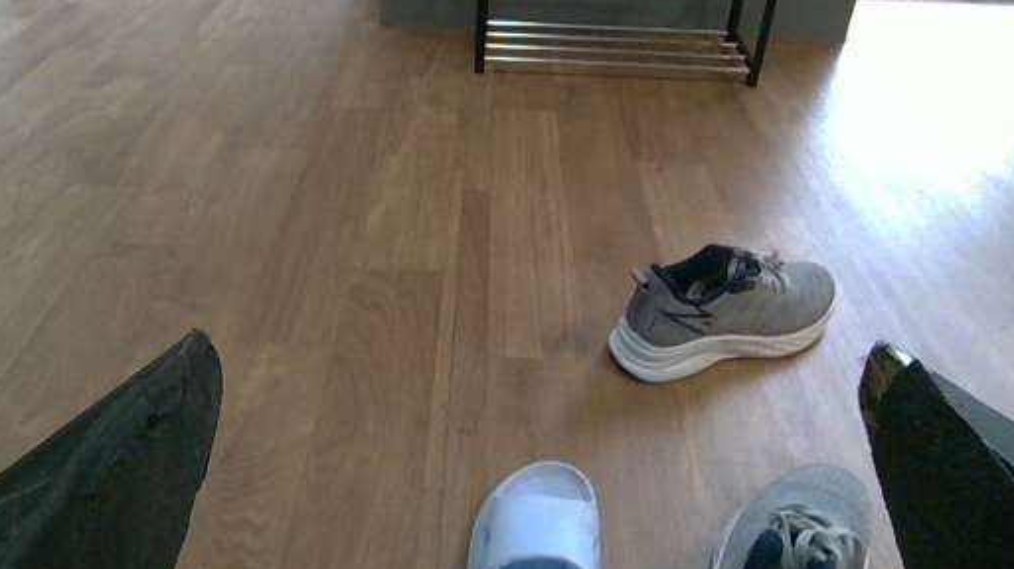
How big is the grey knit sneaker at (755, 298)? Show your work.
True size ~ 23.5 cm
Edge pixels: (614, 330), (834, 281)
Apparent size = sqrt((834 - 614)**2 + (330 - 281)**2) = 225 px
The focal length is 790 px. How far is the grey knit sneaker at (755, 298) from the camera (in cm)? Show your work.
Depth = focal length * true size / apparent size = 790 * 23.5 / 225 = 82.5 cm
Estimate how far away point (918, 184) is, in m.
1.11
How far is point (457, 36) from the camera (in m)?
1.58
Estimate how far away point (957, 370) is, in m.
0.80
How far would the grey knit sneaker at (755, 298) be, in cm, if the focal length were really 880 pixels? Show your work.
Depth = focal length * true size / apparent size = 880 * 23.5 / 225 = 91.9 cm
